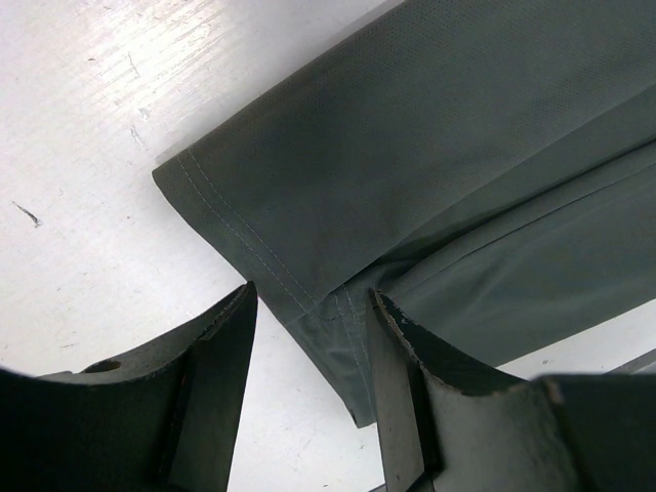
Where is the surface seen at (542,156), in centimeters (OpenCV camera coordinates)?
(11.0, -4.7, 20.3)

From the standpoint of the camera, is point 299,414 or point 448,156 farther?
point 299,414

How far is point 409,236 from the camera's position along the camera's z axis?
0.689 feet

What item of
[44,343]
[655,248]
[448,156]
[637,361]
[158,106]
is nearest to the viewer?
[158,106]

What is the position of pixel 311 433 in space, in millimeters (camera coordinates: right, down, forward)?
(-11, 130, 282)

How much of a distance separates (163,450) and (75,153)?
0.498 ft

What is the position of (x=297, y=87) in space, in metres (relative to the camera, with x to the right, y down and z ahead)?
(-0.012, -0.068, 0.168)

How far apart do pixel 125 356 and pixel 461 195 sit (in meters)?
0.17

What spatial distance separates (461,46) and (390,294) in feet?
0.40

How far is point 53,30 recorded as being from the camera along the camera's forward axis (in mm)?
150

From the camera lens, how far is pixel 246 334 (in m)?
0.13

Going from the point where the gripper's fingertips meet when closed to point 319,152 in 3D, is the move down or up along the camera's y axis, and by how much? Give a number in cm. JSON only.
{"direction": "up", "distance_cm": 6.1}

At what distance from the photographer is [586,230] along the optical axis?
0.22 m

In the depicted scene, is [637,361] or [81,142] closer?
[81,142]

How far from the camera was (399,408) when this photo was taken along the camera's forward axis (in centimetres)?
8.2

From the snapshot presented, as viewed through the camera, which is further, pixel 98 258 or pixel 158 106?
pixel 98 258

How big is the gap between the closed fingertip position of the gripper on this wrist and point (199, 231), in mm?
62

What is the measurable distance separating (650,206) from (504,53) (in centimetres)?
13.1

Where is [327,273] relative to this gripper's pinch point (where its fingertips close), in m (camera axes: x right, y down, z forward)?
(0.006, -0.005, 0.052)

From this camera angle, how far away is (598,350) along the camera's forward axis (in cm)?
28.6

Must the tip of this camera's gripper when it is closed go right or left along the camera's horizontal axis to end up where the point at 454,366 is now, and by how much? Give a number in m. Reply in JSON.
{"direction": "right", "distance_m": 0.031}

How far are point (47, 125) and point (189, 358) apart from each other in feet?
0.47

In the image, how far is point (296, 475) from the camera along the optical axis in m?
0.30

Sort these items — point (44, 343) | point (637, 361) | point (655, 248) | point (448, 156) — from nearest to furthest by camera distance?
point (448, 156) → point (44, 343) → point (655, 248) → point (637, 361)

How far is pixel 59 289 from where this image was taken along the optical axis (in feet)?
0.66

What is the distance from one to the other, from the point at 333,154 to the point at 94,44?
4.12 inches

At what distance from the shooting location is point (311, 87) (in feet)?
0.56
